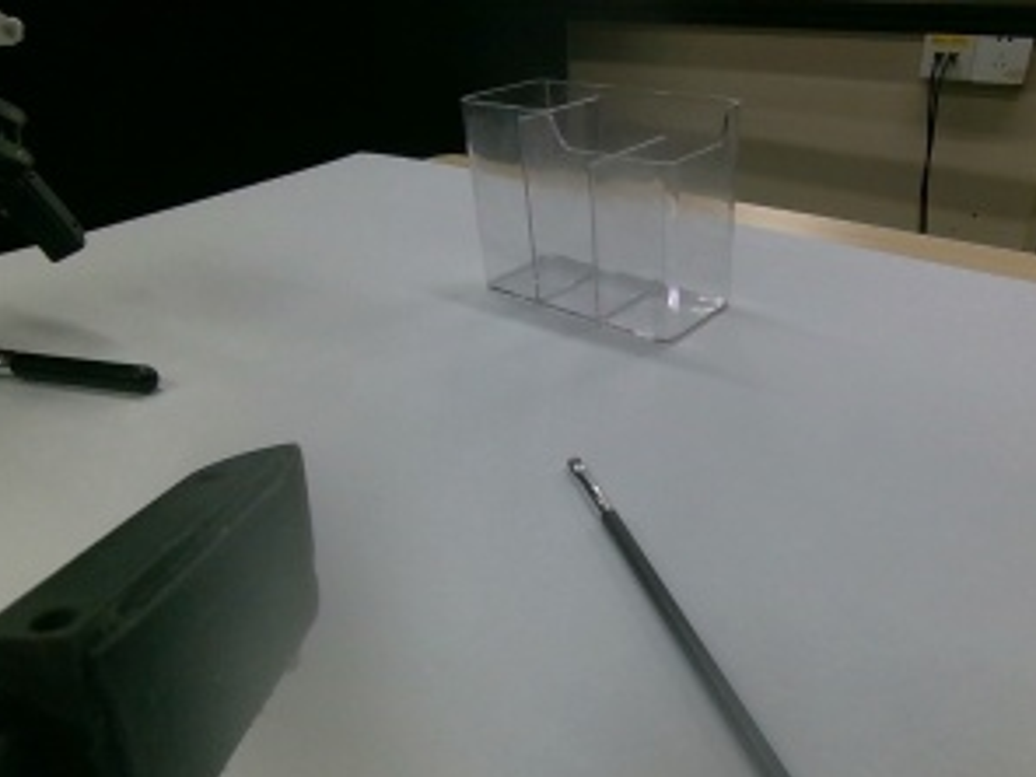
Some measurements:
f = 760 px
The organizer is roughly 5 inches across.
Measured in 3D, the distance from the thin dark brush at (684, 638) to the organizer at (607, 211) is 8 inches.
